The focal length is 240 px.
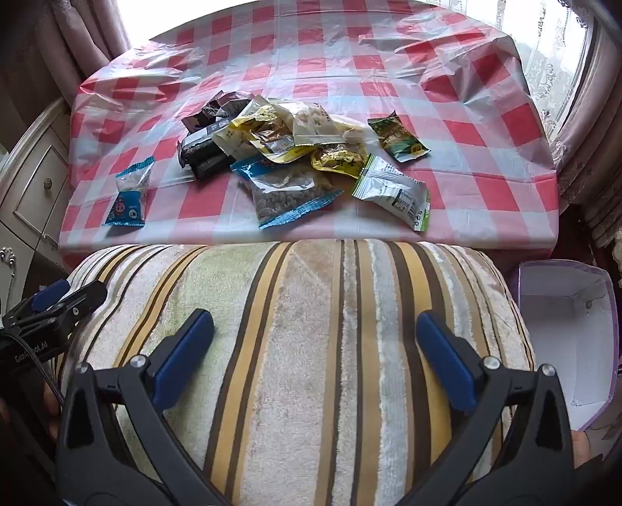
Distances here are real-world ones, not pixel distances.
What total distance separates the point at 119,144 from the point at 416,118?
1.796ft

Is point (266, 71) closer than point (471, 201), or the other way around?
point (471, 201)

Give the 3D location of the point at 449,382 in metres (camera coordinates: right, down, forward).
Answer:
(0.050, 0.052, 0.067)

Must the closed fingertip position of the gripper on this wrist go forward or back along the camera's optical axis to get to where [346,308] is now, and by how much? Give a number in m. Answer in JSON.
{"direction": "back", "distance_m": 0.018}

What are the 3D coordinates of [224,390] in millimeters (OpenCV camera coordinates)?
(-38, 61, 80)

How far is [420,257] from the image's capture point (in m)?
0.141

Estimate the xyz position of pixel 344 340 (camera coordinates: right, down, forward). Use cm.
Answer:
(1.3, 4.3, 9.9)

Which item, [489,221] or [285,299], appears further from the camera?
[489,221]

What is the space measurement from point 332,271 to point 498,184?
248 millimetres

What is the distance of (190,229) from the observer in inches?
8.67

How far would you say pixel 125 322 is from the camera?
0.106 m

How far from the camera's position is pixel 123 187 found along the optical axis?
0.743 ft

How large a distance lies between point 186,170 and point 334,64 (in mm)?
339

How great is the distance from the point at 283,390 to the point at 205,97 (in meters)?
0.490

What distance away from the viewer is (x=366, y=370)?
8.9 cm

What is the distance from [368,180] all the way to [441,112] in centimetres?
21.8

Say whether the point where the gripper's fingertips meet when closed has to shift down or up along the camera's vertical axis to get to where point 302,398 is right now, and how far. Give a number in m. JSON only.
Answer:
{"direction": "down", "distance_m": 0.025}

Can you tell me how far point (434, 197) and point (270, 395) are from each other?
221 mm

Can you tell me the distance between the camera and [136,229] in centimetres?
23.0

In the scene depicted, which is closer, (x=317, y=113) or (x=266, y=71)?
(x=317, y=113)

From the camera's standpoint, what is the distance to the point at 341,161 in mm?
216

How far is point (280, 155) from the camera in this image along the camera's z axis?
20.9 cm

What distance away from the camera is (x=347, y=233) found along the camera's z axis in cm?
20.2

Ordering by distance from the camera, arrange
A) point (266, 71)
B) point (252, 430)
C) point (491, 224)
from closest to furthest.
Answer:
point (252, 430) → point (491, 224) → point (266, 71)

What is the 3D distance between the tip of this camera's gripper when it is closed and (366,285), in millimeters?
31

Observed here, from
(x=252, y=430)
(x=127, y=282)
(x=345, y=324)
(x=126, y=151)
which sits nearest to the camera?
(x=252, y=430)

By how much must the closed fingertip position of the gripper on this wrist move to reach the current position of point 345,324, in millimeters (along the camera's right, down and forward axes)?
(13, 1, -24)
